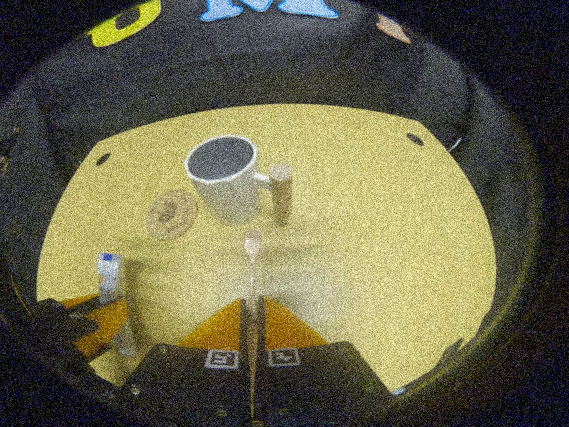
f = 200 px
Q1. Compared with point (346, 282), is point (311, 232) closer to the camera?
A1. no

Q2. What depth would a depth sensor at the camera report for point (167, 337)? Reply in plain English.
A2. 15.3 cm, roughly.

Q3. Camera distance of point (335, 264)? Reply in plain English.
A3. It's 22.1 cm away.

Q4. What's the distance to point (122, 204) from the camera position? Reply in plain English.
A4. 25.1 cm or so.

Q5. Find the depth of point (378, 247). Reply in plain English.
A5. Estimated at 23.7 cm.

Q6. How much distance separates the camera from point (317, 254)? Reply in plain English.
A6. 22.8 cm.

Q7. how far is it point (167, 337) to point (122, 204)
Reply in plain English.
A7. The distance is about 26.0 cm.

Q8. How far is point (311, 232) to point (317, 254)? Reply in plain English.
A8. Best guess: 3.3 cm.

